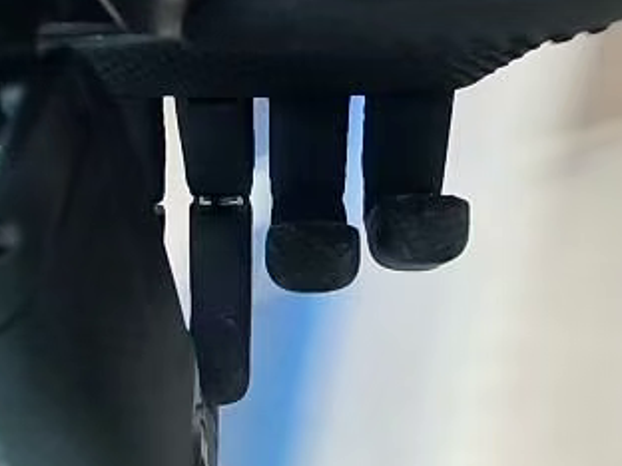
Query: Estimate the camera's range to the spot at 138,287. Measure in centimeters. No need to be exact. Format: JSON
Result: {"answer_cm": 6}
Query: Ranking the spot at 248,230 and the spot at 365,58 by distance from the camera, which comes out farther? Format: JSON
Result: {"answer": "spot at 248,230"}
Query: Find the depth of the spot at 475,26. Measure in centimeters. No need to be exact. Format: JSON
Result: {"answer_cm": 6}
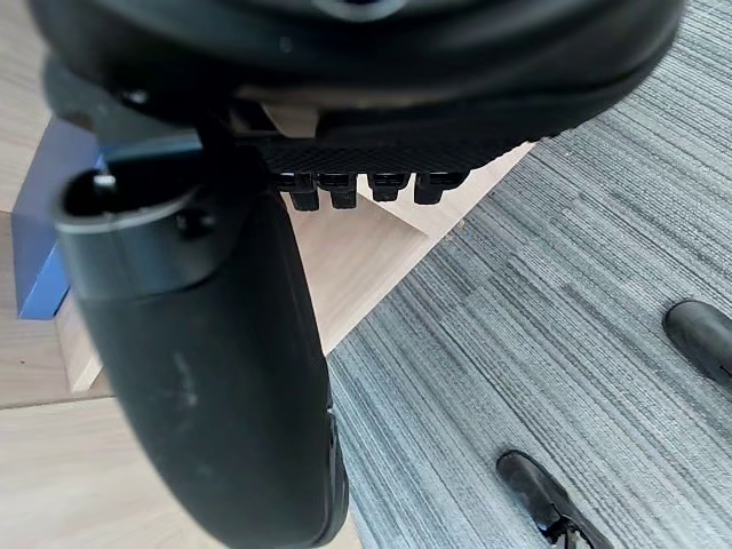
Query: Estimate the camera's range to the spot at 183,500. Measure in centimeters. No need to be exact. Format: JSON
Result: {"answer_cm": 7}
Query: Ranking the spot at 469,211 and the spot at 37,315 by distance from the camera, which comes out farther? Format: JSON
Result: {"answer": "spot at 469,211"}
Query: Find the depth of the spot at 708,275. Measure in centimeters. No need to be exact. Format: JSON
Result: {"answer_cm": 46}
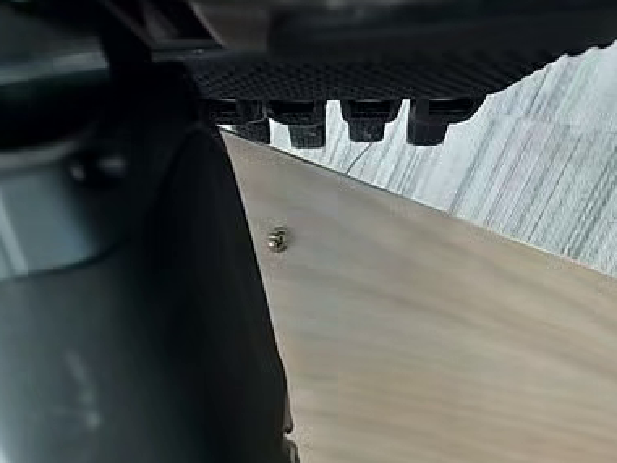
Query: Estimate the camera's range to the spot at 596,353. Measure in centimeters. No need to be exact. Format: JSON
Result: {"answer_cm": 22}
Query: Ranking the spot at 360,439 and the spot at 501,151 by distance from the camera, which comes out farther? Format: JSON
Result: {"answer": "spot at 501,151"}
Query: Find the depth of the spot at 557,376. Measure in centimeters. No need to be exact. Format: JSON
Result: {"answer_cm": 22}
